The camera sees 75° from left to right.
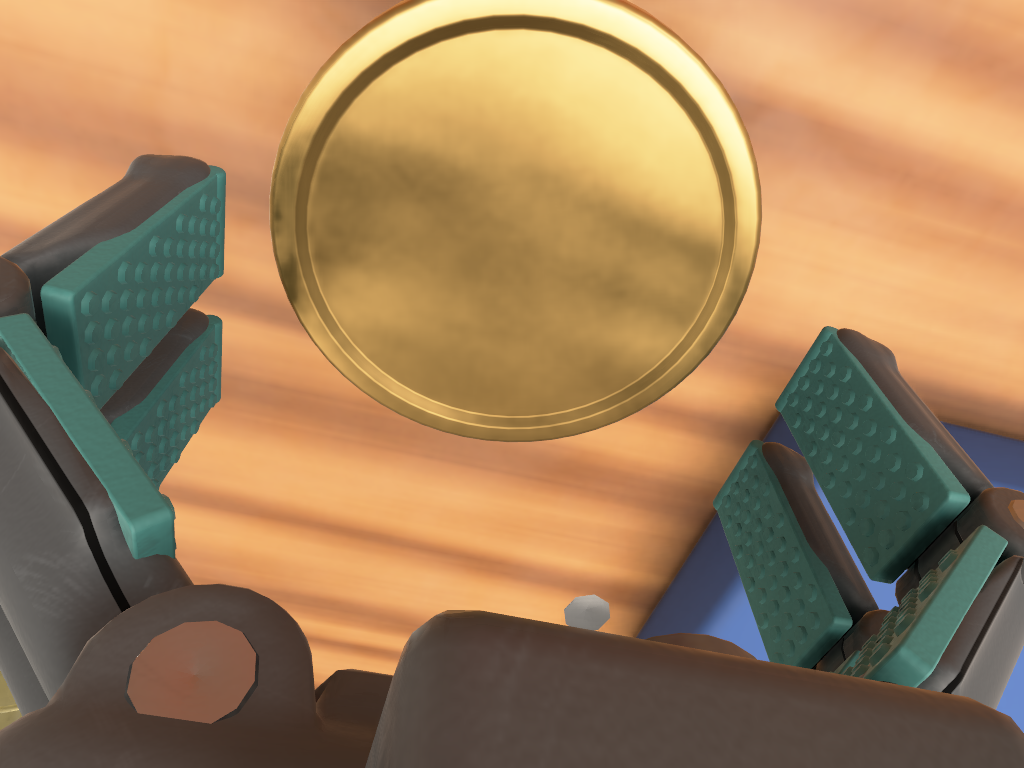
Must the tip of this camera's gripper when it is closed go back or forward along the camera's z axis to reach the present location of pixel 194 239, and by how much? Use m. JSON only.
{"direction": "back", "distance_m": 0.028}

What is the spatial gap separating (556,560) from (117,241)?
0.859ft

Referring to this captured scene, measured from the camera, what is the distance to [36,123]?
20.2 cm

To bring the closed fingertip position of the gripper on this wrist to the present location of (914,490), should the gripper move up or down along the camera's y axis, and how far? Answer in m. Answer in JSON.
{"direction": "down", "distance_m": 0.020}

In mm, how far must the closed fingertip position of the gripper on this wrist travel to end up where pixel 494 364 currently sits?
11

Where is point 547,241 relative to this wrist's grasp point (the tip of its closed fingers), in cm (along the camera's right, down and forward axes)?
(0.7, -2.3, -0.6)

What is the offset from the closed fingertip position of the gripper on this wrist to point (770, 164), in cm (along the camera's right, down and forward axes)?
(8.0, -6.3, 7.1)

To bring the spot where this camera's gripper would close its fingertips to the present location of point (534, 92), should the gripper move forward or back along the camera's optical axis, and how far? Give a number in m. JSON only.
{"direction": "back", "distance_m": 0.022}

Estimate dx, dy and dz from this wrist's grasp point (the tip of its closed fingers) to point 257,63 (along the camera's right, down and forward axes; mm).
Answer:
(-72, -87, 56)

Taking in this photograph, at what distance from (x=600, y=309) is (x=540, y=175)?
0.031 m

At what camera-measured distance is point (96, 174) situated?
211 mm

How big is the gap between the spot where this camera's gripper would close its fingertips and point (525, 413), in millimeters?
22

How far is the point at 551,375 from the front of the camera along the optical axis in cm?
14.8

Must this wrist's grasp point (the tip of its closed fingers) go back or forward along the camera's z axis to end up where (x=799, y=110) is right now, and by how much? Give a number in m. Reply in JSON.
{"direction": "forward", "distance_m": 0.062}

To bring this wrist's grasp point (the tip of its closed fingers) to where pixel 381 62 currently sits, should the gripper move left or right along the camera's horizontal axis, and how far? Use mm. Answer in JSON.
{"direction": "left", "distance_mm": 21}

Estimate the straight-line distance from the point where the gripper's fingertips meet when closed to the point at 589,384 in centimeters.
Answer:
2.3

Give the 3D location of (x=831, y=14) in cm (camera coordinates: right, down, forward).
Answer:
(8.7, -10.1, 18.3)

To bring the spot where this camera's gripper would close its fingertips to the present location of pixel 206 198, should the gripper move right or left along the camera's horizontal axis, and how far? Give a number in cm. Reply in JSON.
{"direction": "left", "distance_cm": 4.8}

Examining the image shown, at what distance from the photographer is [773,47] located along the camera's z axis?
0.188m
